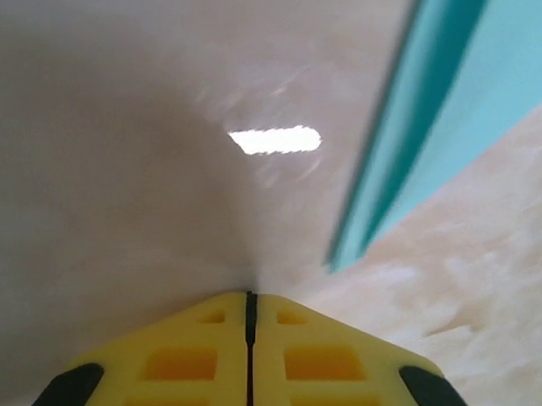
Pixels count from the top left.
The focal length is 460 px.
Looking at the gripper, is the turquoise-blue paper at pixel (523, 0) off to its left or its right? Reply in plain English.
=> It's right for the turquoise-blue paper.
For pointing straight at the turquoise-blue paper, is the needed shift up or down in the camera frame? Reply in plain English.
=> Nudge it up.
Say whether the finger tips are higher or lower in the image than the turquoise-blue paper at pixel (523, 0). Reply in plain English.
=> The finger tips are lower in the image.
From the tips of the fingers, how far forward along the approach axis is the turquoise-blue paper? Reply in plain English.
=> 2.3 centimetres.
